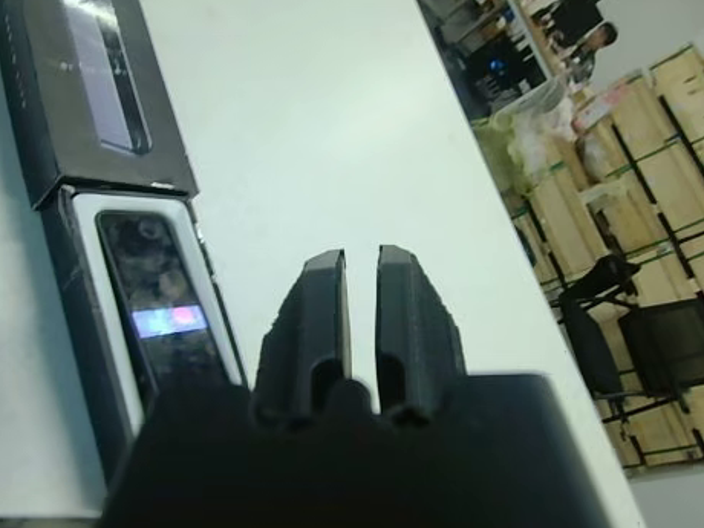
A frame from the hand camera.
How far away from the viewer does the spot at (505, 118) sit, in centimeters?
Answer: 233.9 cm.
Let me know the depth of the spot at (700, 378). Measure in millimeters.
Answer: 1926 mm.
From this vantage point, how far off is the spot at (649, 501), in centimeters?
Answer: 217.8 cm.
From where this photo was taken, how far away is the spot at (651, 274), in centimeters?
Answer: 233.8 cm.
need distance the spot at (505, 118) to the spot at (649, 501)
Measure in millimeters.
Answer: 2054 mm.
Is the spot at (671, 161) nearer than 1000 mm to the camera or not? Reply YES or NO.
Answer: NO.
